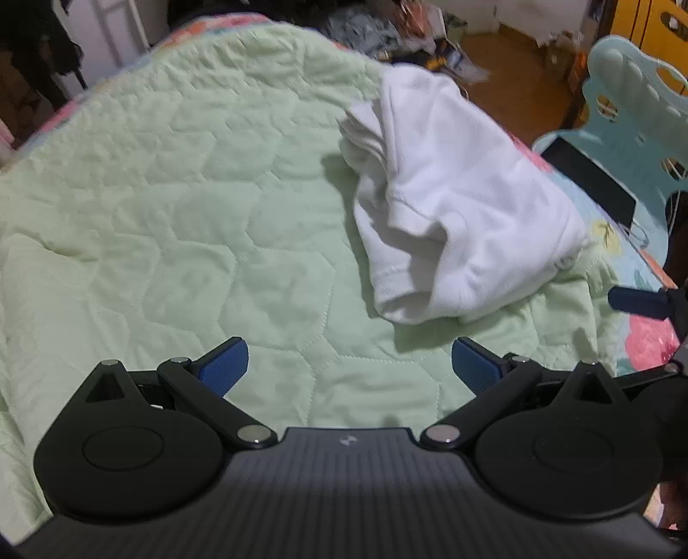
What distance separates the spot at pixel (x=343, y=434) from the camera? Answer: About 2.5 inches.
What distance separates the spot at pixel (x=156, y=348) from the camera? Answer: About 9.6 inches.
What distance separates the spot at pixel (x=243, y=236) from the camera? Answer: About 12.1 inches.
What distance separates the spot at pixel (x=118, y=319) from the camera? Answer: About 10.0 inches.
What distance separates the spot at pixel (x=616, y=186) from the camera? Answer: About 21.5 inches.
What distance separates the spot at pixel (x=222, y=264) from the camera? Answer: About 11.5 inches.
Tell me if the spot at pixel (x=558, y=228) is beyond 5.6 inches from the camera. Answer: Yep.
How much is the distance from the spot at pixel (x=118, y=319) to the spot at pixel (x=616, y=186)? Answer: About 37.2 inches.
